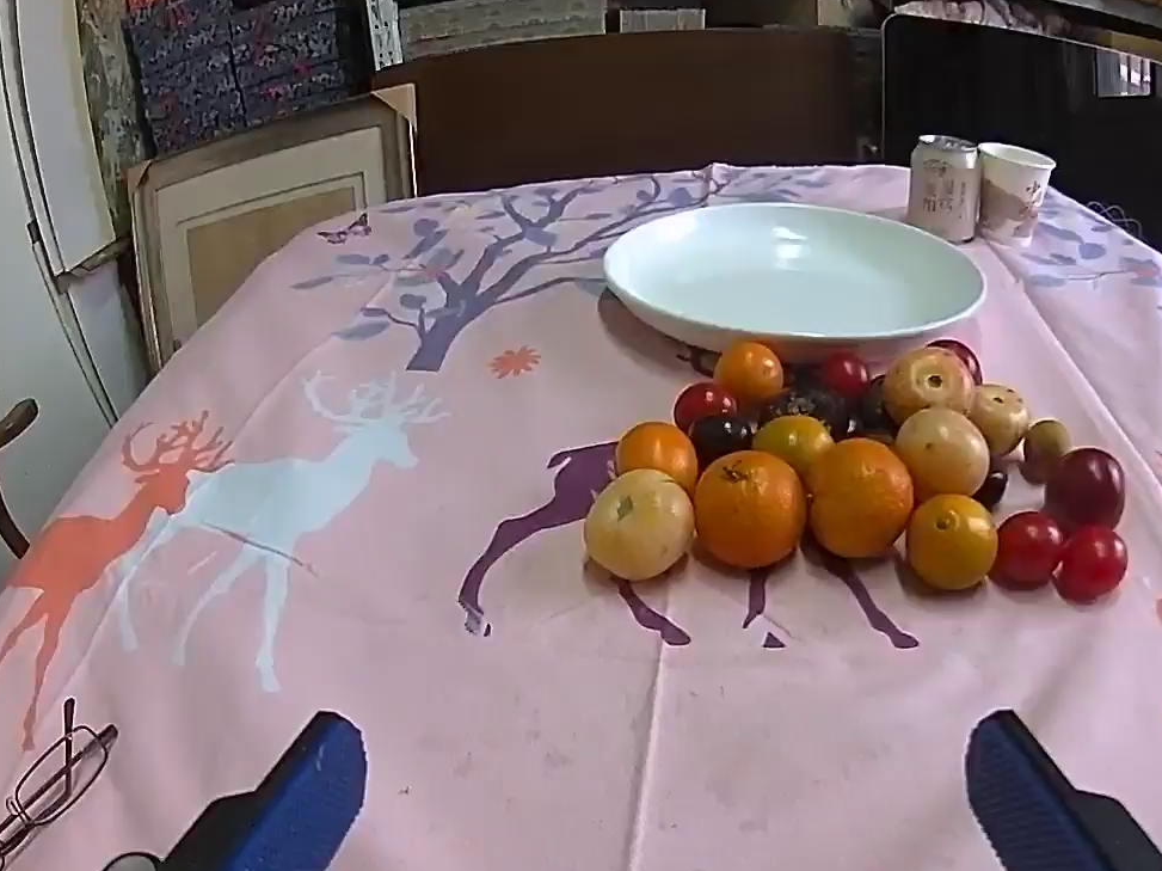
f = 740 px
Q: Making a collage where they overlap and the real depth order is kept, which of the pale yellow fruit near (x=638, y=529) or the paper cup goes in front?
A: The pale yellow fruit
Q: Would the camera flash's light be weaker by the time it reached the pale yellow fruit near (x=638, y=529) than at the paper cup?
A: No
Q: A mislabeled point sits on the paper cup although it was supposed to mark the pale yellow fruit near (x=638, y=529). Is the mistake an offset to the left or right?
A: Right
Q: If the camera were level and pointing due south, would the paper cup be toward the west or east?
A: West
